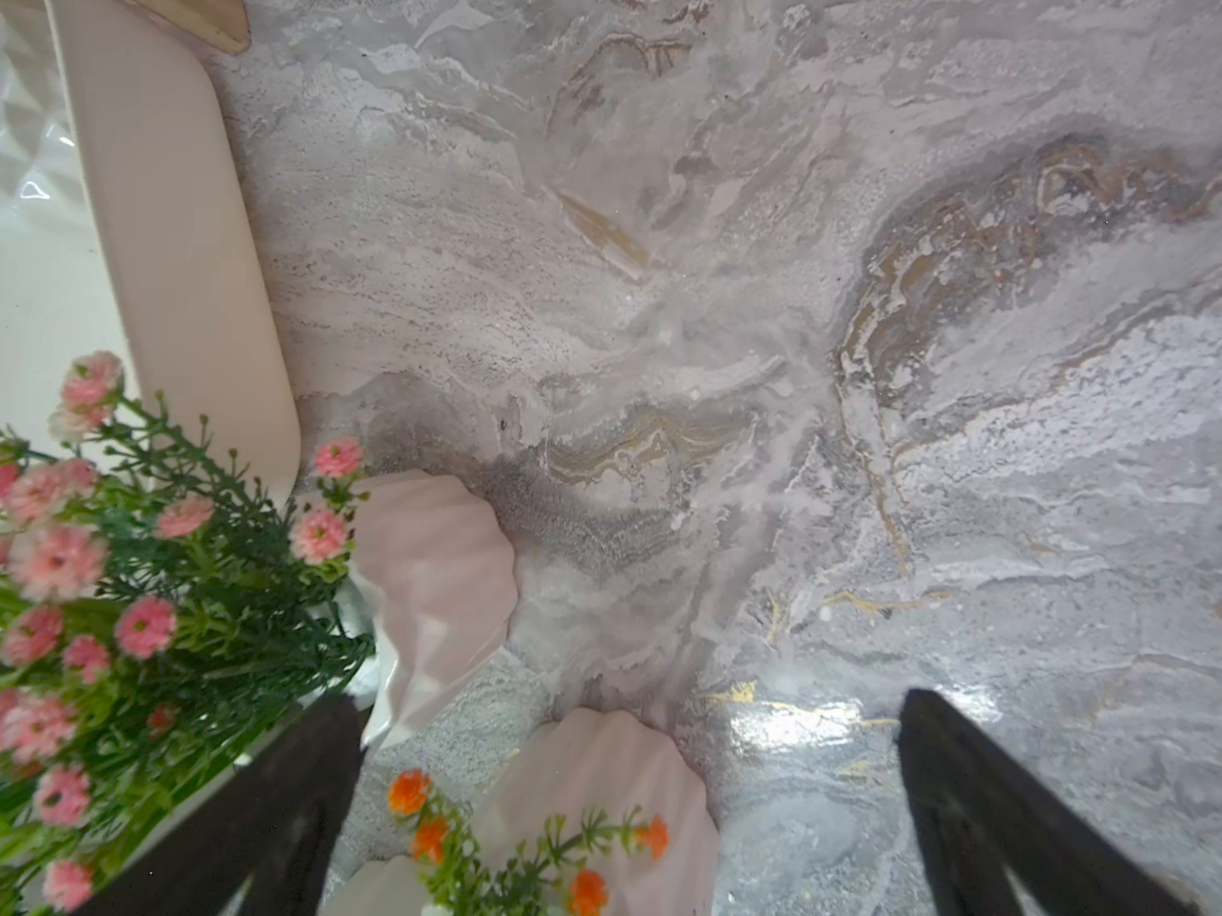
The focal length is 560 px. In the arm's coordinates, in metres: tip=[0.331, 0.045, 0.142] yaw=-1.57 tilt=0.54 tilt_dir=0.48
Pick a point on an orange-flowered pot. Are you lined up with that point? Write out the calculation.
Orange-flowered pot: pixel (599, 773)
Where the gripper would land: (712, 549)
Offset right in the image ≈ -0.034 m
Offset up in the image ≈ -0.066 m
Image right, in the arm's axes = (cos(yaw), sin(yaw)) = (cos(-1.57), sin(-1.57)) = (0.001, -1.000)
Image up, in the arm's axes = (-sin(yaw), cos(yaw)) = (1.000, 0.001)
Move = offset right × image right + offset up × image up = -0.034 × (0.001, -1.000) + (-0.066) × (1.000, 0.001) = (-0.066, 0.034) m
Goal = tip + move = (0.331, 0.045) + (-0.066, 0.034) = (0.265, 0.079) m
Distance to move = √((-0.066)² + 0.034²) = 0.074 m
Lined up (within 0.02 m)? 0.074 ≥ 0.02, so no
